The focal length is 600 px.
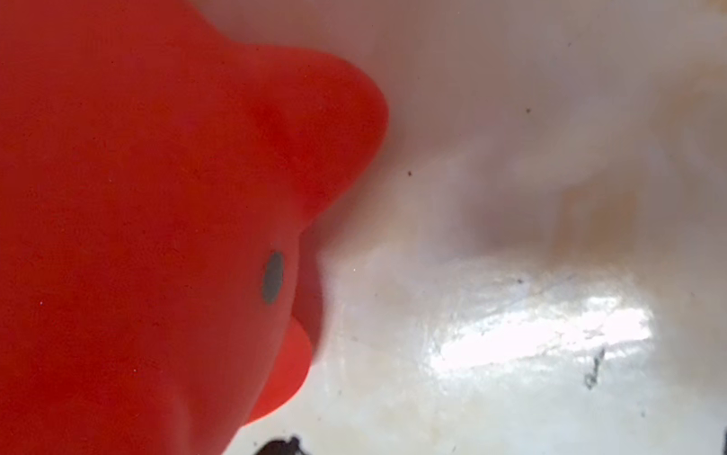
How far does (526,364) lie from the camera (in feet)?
0.417

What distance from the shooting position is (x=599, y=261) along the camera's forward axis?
0.111 m

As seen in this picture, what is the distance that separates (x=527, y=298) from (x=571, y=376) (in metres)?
0.018

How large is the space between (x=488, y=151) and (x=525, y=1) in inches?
1.11

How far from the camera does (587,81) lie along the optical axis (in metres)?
0.101

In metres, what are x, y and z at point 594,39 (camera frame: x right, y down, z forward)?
(0.041, -0.031, 0.098)

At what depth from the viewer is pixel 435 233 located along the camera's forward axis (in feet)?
0.424

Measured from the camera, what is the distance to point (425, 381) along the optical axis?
143 millimetres

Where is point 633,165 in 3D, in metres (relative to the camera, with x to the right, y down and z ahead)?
(0.049, -0.010, 0.102)

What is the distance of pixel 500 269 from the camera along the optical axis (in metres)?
0.124

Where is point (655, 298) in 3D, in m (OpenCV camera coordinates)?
(0.055, 0.013, 0.107)

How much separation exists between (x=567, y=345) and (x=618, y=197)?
1.24 inches

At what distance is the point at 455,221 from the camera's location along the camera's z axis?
0.126 meters

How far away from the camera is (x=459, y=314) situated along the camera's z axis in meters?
0.132

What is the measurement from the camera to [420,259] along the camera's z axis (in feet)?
0.437

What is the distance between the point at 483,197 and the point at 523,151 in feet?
0.042

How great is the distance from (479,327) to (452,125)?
41mm

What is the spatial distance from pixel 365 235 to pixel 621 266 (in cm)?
5.6
